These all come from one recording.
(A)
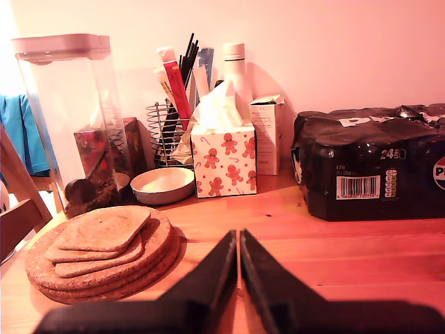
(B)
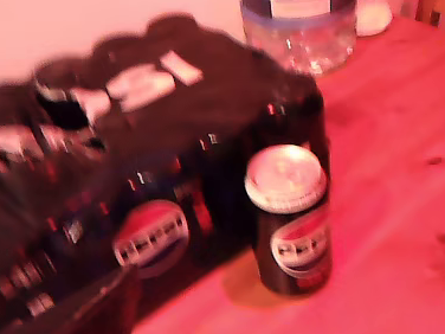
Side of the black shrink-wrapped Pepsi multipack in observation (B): left.
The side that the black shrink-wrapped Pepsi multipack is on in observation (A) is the right.
